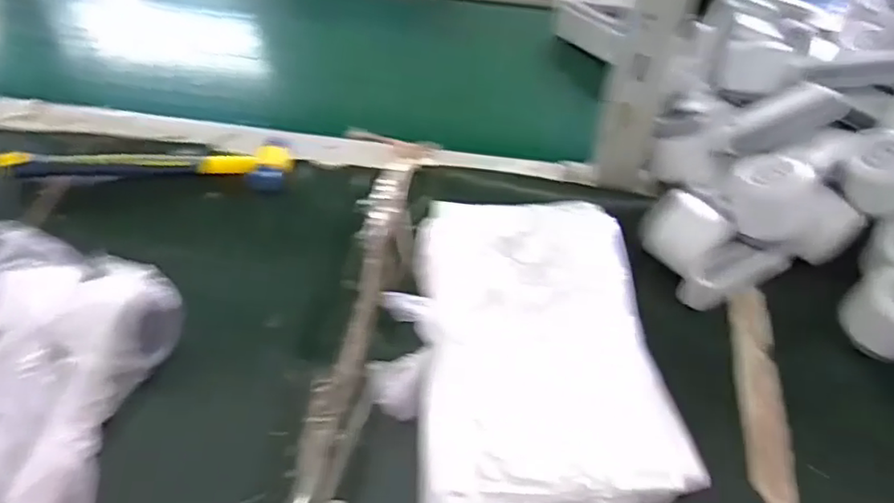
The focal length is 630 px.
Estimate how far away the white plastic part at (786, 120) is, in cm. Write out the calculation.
Endpoints: (723, 144), (844, 96)
Actual span: about 11.7 cm
Apparent span = sqrt((844 - 723)^2 + (144 - 96)^2) = 130 px
Distance = focal length * actual span / apparent span = 630 * 11.7 / 130 = 56.7 cm
